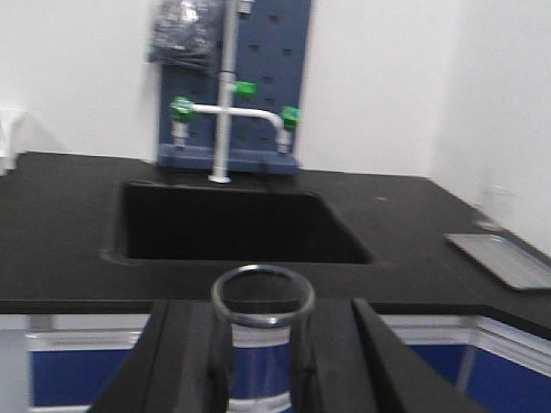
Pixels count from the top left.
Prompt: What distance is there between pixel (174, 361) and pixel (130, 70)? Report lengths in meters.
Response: Roughly 1.45 metres in a straight line.

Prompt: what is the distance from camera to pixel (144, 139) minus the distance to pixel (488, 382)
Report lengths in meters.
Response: Pixel (144, 139) sits 0.44 metres further back.

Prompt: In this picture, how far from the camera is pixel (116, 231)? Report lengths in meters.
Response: Approximately 1.07 metres.

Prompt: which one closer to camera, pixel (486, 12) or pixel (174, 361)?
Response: That would be pixel (174, 361).

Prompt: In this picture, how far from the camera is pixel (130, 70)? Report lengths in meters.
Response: I'd say 1.44 metres.

